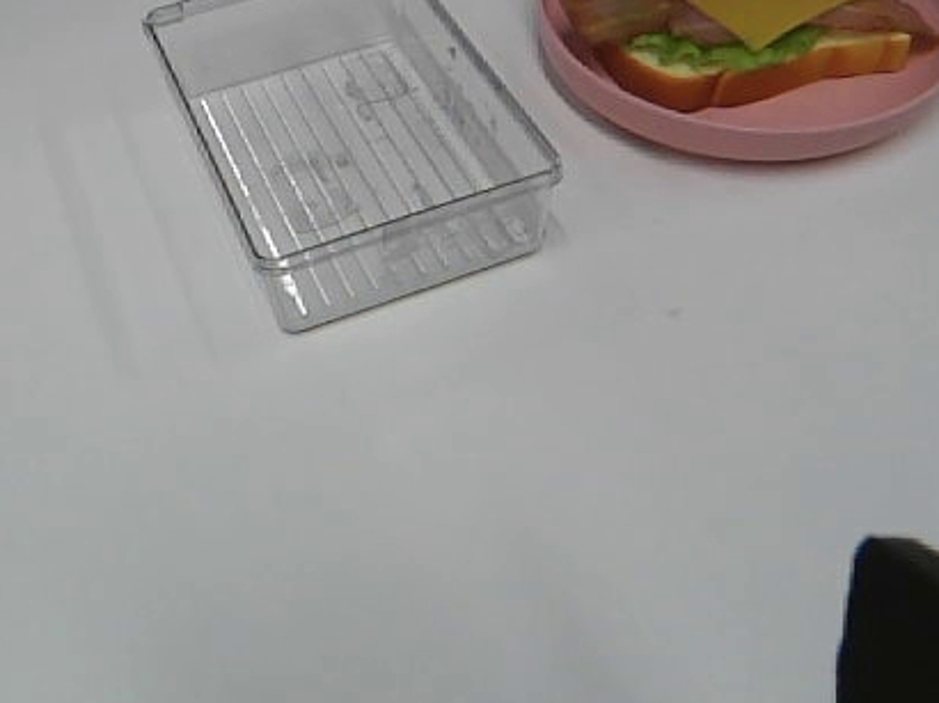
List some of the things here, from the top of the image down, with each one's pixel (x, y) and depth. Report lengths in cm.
- green lettuce leaf: [669, 49], 54.2 cm
- bread slice: [837, 53], 54.2 cm

